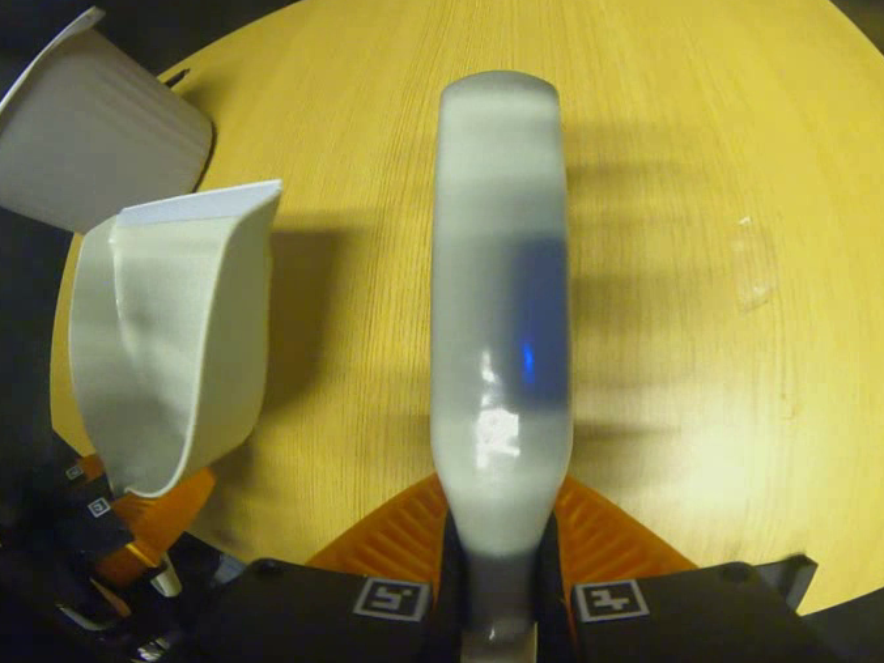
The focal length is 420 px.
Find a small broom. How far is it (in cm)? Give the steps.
Pixel: (500, 315)
Edges: (430, 413), (570, 413)
Apparent size = 570 - 430 = 140 px
Physical size ≈ 3.3 cm
Depth = focal length · physical size / apparent size = 420 · 3.3 / 140 = 9.9 cm
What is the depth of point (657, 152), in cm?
22.7
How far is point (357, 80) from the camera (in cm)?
30.0
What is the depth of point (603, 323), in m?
0.214
